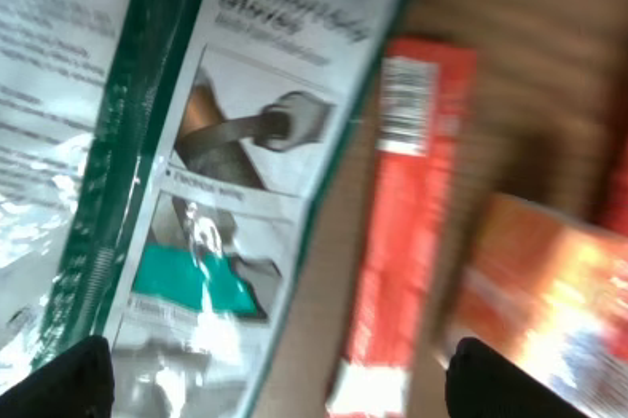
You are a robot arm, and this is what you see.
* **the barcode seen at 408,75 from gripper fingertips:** 0.121 meters
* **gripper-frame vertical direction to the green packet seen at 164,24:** up
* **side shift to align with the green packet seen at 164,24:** 0.033 meters left
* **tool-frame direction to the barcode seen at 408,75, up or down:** up
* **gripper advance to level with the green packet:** 0.090 meters
